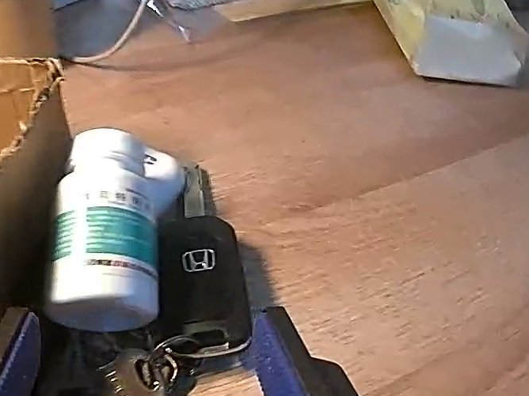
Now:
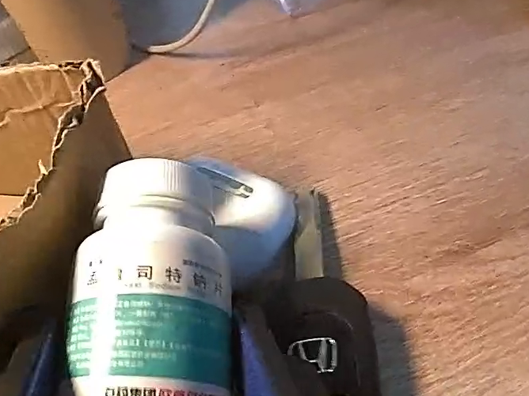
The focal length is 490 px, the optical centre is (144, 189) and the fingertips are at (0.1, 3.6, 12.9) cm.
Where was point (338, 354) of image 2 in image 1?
[216, 259]
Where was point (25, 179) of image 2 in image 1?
out of view
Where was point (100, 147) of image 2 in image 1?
[54, 124]
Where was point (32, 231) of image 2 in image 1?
[10, 183]
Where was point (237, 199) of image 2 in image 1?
[146, 164]
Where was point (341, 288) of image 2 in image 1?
[220, 224]
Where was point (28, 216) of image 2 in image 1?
[6, 172]
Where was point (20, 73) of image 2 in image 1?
out of view
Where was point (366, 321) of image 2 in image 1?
[235, 247]
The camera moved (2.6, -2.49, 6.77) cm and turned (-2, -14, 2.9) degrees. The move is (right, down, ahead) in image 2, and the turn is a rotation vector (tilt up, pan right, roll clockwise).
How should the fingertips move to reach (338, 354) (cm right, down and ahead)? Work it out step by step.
Match in image 1: (216, 259)
Lens distortion: too large to triangulate
Depth ≈ 11.6 cm
Right of the camera ≈ 5.1 cm
Down from the camera ≈ 4.3 cm
From the fingertips = (right, down, depth) - fingertips = (5.1, 4.3, 11.6) - (0.1, 3.6, 12.9) = (5.0, 0.7, -1.3) cm
Is that point where the fingertips would close? maybe
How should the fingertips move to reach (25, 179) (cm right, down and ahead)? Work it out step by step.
Match in image 1: out of view, so can't triangulate
Depth ≈ 21.1 cm
Right of the camera = (x - centre x) * depth / focal length = (25 - 144) * 21.1 / 490 = -5.1 cm
Down from the camera = (y - centre y) * depth / focal length = (179 - 189) * 21.1 / 490 = -0.4 cm
From the fingertips = (right, down, depth) - fingertips = (-5.1, -0.4, 21.1) - (0.1, 3.6, 12.9) = (-5.2, -4.0, 8.2) cm
Is that point where the fingertips would close? no
